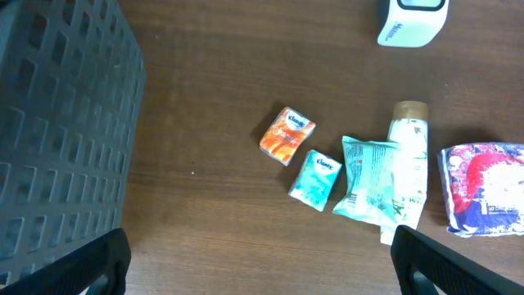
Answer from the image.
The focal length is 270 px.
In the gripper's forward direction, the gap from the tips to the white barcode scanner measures 37.8 cm.
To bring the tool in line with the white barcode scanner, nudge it right.
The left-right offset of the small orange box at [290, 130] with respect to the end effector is 4.0 cm to the right.
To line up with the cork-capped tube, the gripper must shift right.
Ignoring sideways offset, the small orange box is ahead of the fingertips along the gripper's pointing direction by 29.6 cm.
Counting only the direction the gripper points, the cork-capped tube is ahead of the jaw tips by 30.3 cm.
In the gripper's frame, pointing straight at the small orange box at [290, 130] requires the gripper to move down.
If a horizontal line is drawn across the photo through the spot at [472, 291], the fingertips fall above it.
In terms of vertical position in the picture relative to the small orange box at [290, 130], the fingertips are further down.
